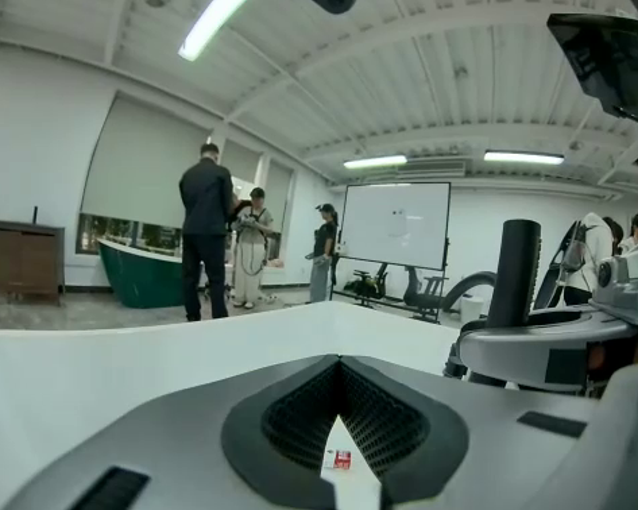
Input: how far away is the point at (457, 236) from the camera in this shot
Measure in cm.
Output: Estimated at 336.6 cm.
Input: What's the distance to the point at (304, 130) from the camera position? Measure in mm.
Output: It's roughly 3204 mm from the lens.
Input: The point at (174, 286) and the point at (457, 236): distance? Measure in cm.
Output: Approximately 451.3 cm.
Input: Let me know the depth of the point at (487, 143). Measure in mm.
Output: 2303 mm from the camera.
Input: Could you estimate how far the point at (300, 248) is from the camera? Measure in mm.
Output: 4427 mm.
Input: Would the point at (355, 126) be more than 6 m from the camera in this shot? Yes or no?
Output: no
